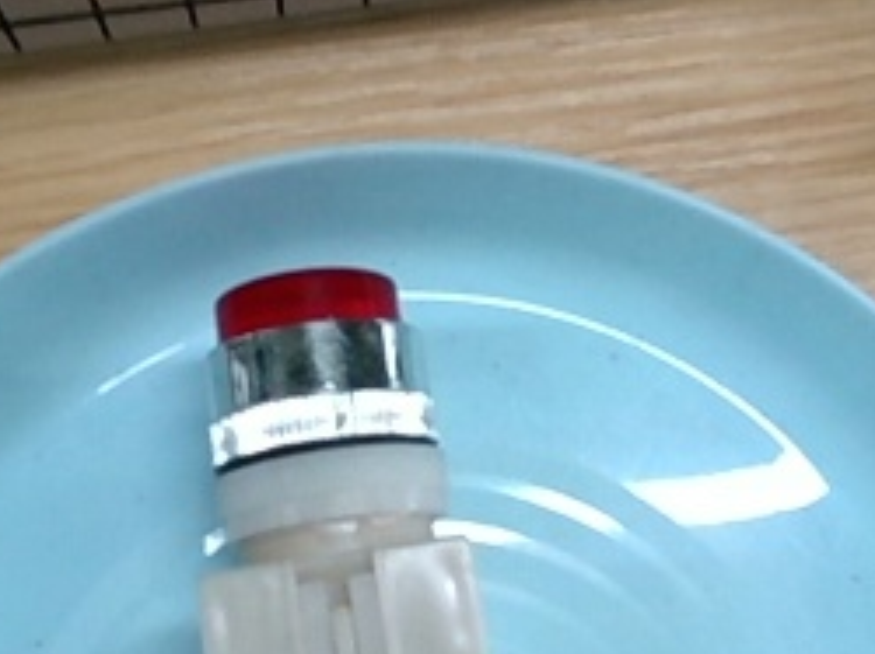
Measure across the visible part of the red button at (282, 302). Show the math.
Physical size ≈ 2.0 cm
Opposite edges: (219, 311), (392, 287)
Size in the image = √((392 − 219)² + (311 − 287)²) = 175 px
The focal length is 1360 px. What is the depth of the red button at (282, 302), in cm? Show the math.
Depth = focal length × physical size ÷ size in the image = 1360 × 2.0 ÷ 175 = 15.5 cm
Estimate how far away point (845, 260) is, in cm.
20.0
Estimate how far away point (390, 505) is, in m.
0.154
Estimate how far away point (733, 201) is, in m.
0.200
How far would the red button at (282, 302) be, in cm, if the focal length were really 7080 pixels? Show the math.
Depth = focal length × physical size ÷ size in the image = 7080 × 2.0 ÷ 175 = 80.9 cm
